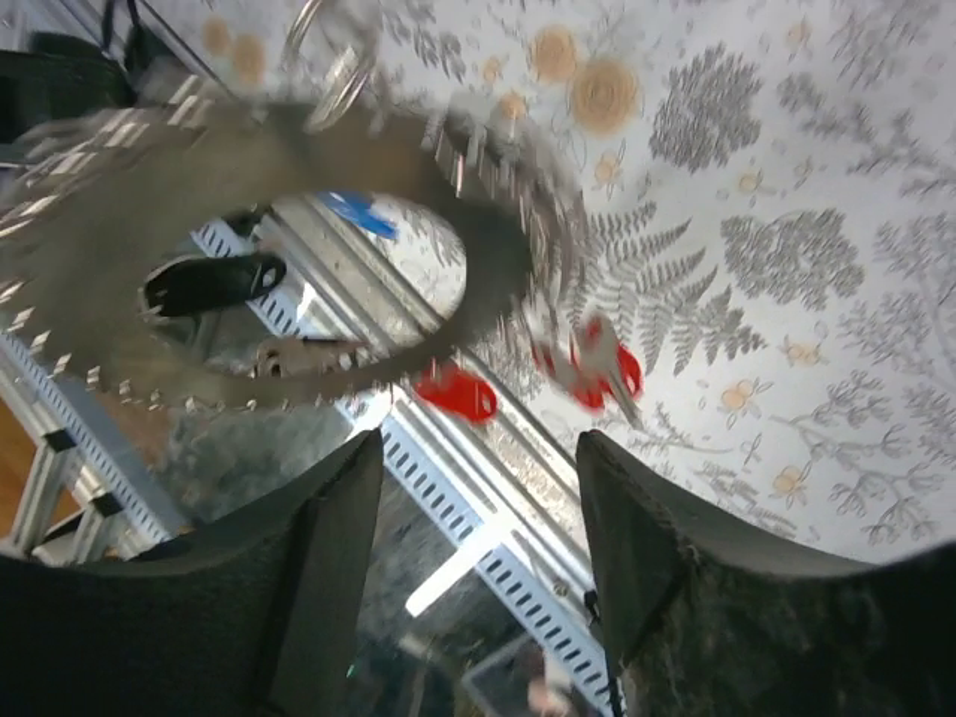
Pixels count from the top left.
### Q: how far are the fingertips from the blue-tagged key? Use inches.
13 inches in a straight line.

